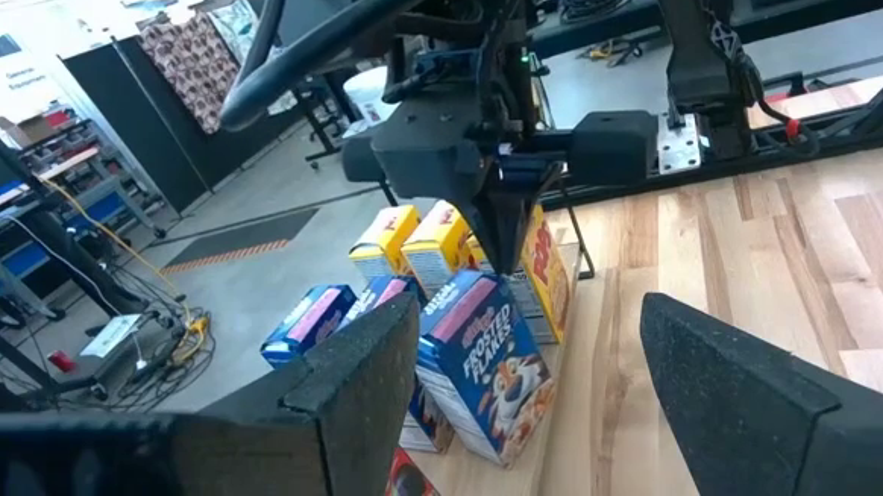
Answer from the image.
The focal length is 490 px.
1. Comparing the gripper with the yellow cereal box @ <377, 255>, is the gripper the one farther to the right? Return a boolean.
true
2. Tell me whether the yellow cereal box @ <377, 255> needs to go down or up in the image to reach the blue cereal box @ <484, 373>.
down
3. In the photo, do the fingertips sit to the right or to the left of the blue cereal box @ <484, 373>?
right
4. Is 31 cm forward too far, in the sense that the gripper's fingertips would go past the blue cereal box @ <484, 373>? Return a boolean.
true
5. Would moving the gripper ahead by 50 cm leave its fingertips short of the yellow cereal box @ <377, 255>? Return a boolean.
false
